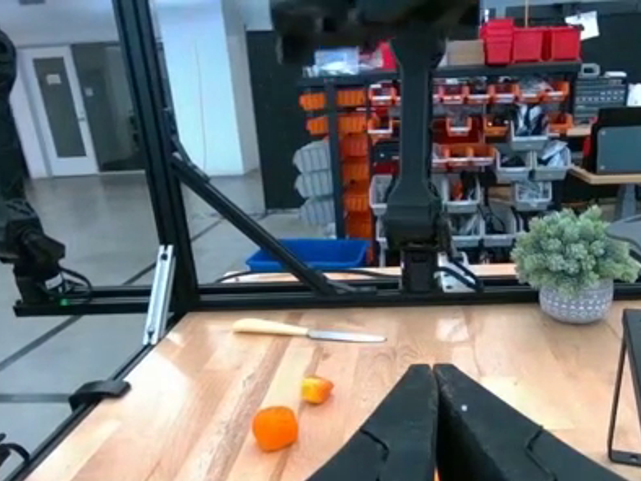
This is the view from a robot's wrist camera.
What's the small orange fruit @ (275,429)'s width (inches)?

Looks like 1.6in.

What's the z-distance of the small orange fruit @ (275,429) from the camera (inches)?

It's about 18.9in away.

